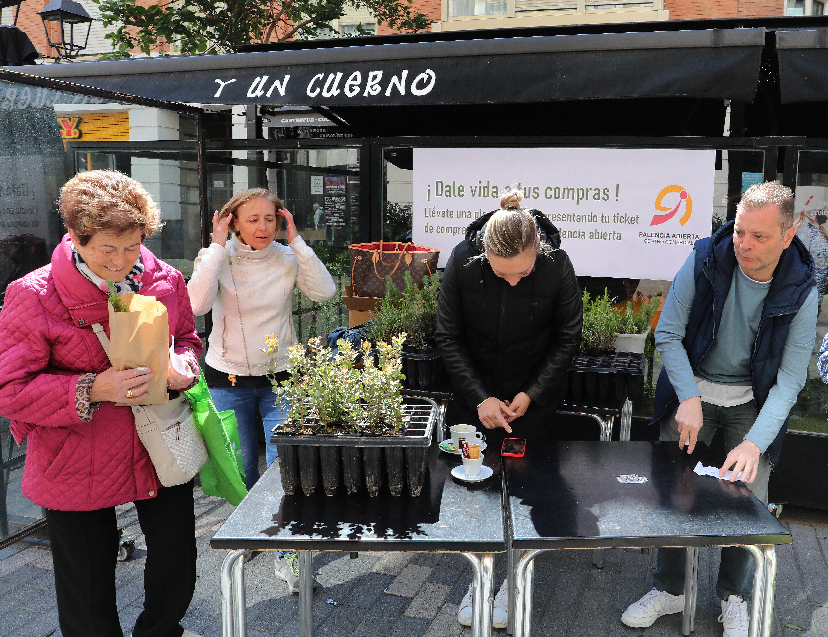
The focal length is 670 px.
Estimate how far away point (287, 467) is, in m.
2.117
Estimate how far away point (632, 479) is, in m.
2.311
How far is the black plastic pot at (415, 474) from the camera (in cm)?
209.6
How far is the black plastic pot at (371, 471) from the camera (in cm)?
209.0
